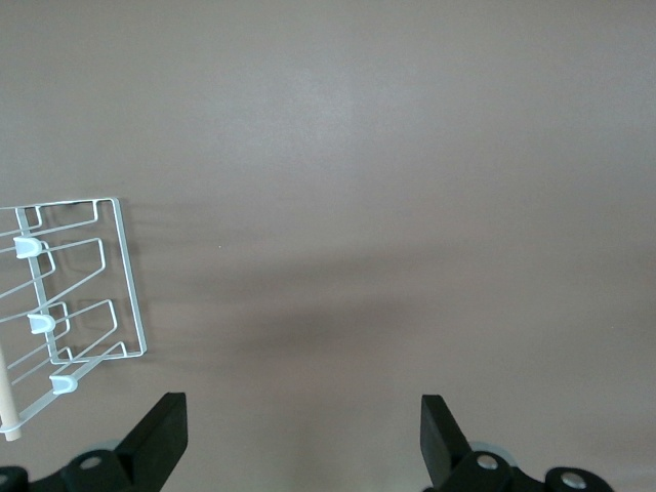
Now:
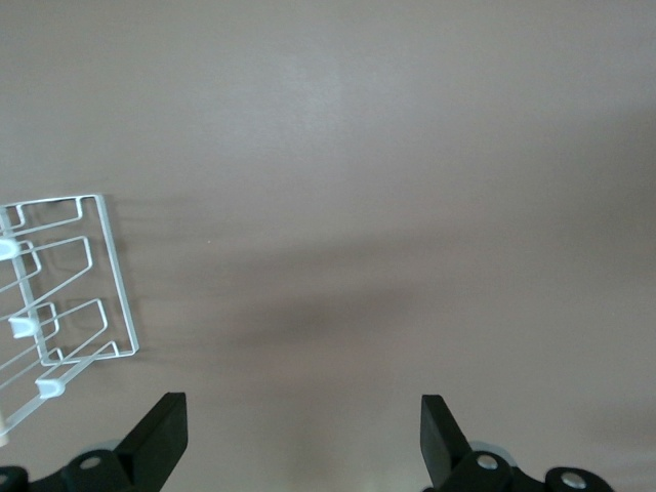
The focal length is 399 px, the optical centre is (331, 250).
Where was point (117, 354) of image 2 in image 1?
[125, 354]
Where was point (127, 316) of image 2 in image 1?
[137, 317]
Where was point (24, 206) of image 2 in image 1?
[42, 207]
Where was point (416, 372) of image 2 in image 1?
[418, 380]
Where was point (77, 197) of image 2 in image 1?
[94, 200]
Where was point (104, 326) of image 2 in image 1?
[113, 327]
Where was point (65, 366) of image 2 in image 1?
[74, 365]
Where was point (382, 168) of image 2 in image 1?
[390, 180]
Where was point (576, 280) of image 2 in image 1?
[576, 293]
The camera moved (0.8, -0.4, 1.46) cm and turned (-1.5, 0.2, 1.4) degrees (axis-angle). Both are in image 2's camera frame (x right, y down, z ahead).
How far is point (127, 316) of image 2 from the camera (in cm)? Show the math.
Same point in image 1: (137, 317)
Lens distortion: small
With the camera's turn undone = (137, 317) rotated by (1.5, -0.2, -1.4) degrees = (138, 311)
Parallax in x = 138 − 127 = 11 px
Pixels from centre = 138 − 331 = -193 px
Depth = (focal length × move right − pixels from centre × move ahead) / parallax = (399 × 0.8 − (-193) × 1.46) / 11 = (319.2 − (-281.78)) / 11 = 600.98 / 11 = 54.6 cm
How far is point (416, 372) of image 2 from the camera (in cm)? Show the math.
Same point in image 1: (418, 380)
Lens distortion: small
With the camera's turn undone = (418, 380) rotated by (1.5, -0.2, -1.4) degrees = (419, 366)
Parallax in y = 366 − 372 = -6 px, too small to triangulate
Depth by eye ≈ 58.2 cm
